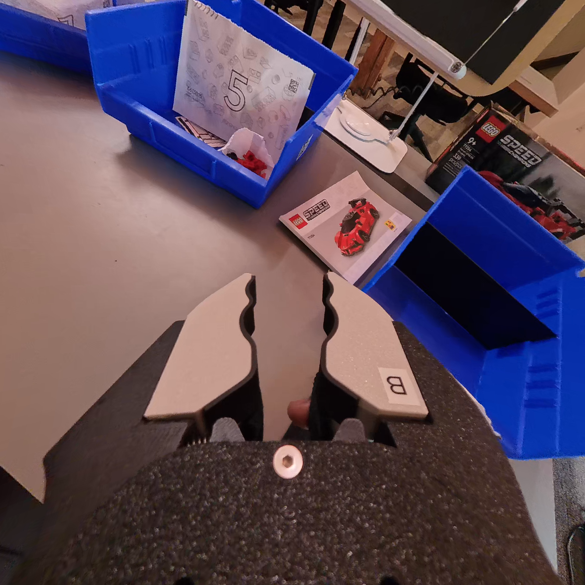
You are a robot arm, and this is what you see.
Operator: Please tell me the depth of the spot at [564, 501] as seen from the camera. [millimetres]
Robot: 1072 mm.
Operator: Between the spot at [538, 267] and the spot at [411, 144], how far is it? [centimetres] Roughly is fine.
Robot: 234 cm.
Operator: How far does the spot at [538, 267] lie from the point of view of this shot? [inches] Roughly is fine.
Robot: 14 in.
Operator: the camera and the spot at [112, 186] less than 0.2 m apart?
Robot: No.
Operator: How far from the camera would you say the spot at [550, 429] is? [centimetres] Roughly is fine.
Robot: 21 cm.
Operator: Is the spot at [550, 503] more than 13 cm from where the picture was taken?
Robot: Yes.
